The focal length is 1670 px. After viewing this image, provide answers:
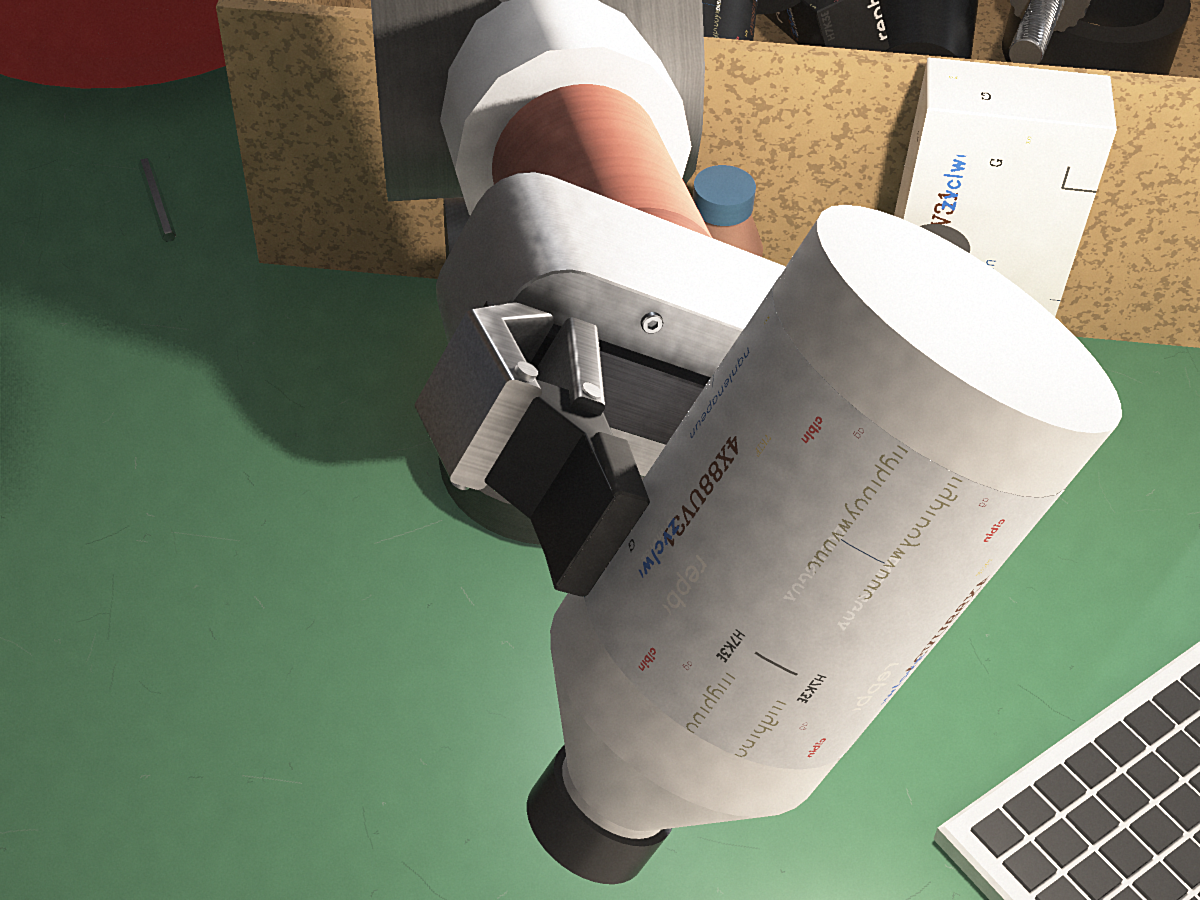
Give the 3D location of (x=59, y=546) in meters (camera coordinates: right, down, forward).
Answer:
(-0.263, 0.047, 0.811)

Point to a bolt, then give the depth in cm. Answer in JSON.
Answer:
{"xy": [1042, 25], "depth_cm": 97.2}

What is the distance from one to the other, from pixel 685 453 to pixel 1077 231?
0.55 metres

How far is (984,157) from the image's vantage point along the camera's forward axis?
775mm

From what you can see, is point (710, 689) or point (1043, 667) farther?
point (1043, 667)

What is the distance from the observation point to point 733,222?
80.4cm

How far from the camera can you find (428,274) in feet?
3.09

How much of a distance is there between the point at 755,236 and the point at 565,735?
1.679ft

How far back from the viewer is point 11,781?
72.7 cm

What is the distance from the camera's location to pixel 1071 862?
701 mm

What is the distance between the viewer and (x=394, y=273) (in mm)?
943

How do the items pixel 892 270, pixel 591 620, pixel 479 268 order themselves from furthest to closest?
pixel 479 268
pixel 591 620
pixel 892 270

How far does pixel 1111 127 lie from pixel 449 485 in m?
0.35

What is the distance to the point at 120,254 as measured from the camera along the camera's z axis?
949 millimetres

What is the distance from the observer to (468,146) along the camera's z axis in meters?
0.46

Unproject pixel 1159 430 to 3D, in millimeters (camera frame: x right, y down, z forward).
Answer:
(296, -10, 883)

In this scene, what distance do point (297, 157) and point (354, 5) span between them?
0.819 feet

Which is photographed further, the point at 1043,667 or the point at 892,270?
the point at 1043,667
